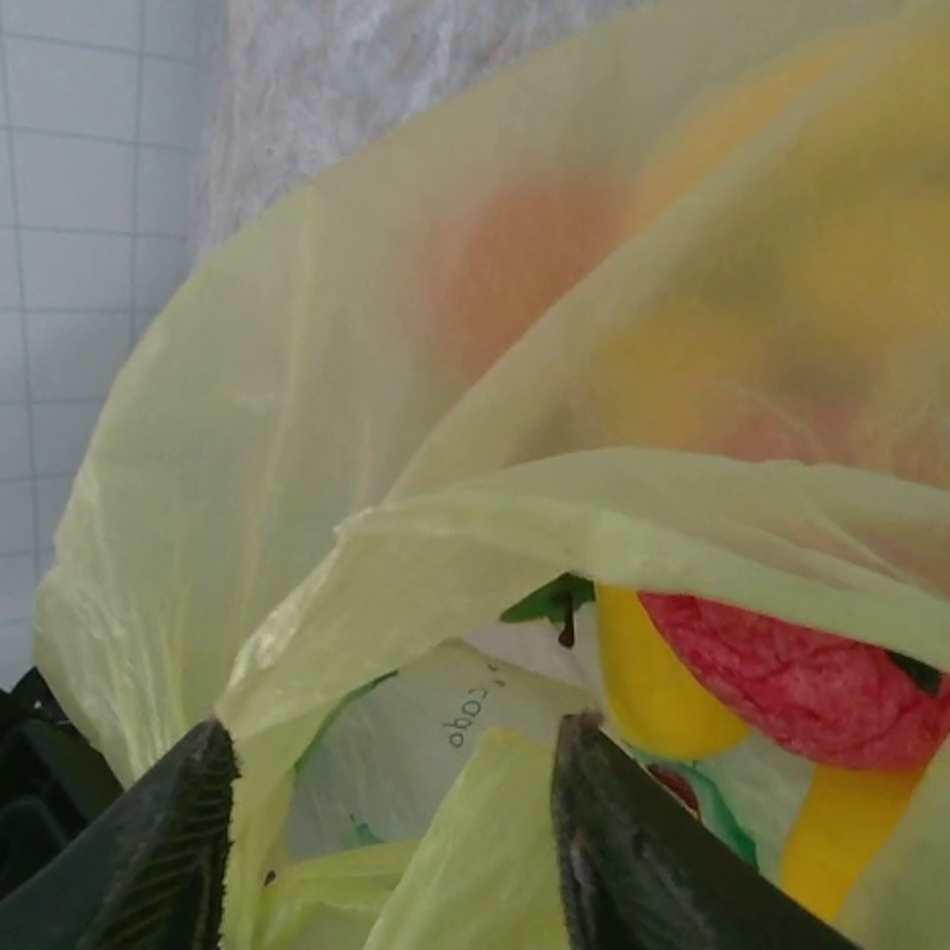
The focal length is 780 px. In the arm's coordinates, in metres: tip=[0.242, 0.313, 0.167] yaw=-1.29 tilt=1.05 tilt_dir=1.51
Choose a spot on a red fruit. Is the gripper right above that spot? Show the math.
Red fruit: at (824, 683)
Where the gripper would land: (758, 643)
Gap right in the picture ≈ 0.009 m
Gap up in the picture ≈ -0.004 m
Picture right, in the arm's axes = (cos(yaw), sin(yaw)) = (cos(-1.29), sin(-1.29)) = (0.277, -0.961)
Picture up, in the arm's axes = (-sin(yaw), cos(yaw)) = (0.961, 0.277)
Move = gap right × picture right + gap up × picture up = 0.009 × (0.277, -0.961) + (-0.004) × (0.961, 0.277) = (-0.001, -0.010) m
Goal = tip + move = (0.242, 0.313) + (-0.001, -0.010) = (0.241, 0.303) m
Distance to move = √((-0.001)² + (-0.010)²) = 0.010 m
Lined up (within 0.02 m)? 0.010 < 0.02, so yes
